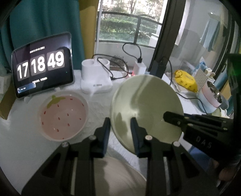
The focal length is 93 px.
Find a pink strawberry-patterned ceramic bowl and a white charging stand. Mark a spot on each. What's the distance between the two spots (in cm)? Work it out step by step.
Pink strawberry-patterned ceramic bowl: at (64, 117), depth ≈ 19.7 cm
White charging stand: at (96, 75), depth ≈ 28.2 cm
Offset across the image ≈ 13.6 cm
Depth offset = 28.2 - 19.7 = 8.5 cm
Straight-line distance = sqrt(offset across the image^2 + depth offset^2) = sqrt(13.6^2 + 8.5^2) = 16.0 cm
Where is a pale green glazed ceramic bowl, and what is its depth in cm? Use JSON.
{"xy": [145, 111], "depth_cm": 17.4}
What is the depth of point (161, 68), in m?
0.297
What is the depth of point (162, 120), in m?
0.154
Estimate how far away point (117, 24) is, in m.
1.355
